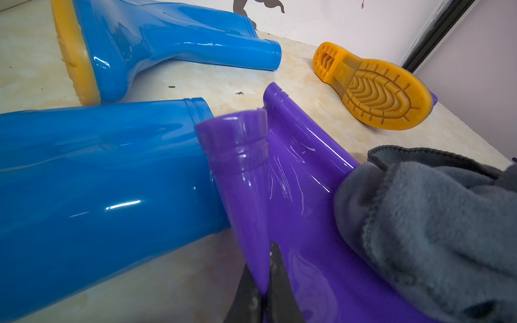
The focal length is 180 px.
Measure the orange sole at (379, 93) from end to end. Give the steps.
Real size ≈ 21.3 cm
Edge pixels: (315, 72), (430, 111)
Size in pixels = sqrt((430 - 315)^2 + (111 - 72)^2) = 121 px
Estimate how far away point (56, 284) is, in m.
0.088
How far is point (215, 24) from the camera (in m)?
0.329
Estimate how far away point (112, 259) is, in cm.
9.7
